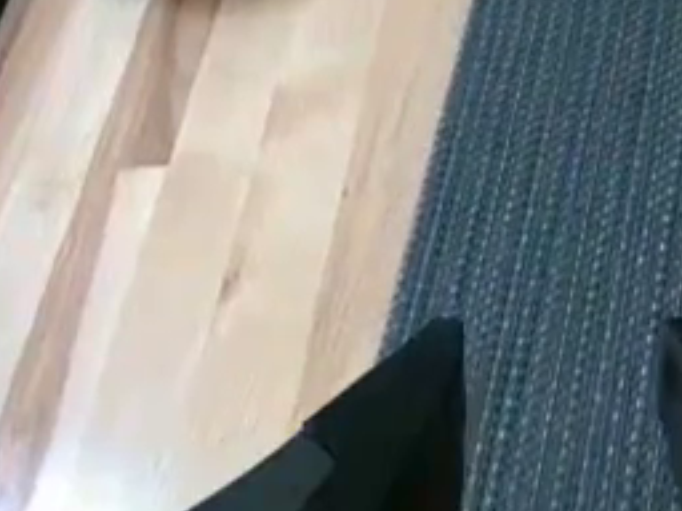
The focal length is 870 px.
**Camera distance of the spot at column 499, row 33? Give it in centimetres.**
That's 34.6 cm.

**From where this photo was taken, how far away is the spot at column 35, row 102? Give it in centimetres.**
That's 46.2 cm.

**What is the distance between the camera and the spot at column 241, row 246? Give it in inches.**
It's 14.3 in away.

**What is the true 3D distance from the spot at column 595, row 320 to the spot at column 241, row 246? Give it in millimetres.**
Around 152 mm, point to point.

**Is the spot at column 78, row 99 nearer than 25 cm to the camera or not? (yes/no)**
No

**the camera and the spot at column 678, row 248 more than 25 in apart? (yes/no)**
No

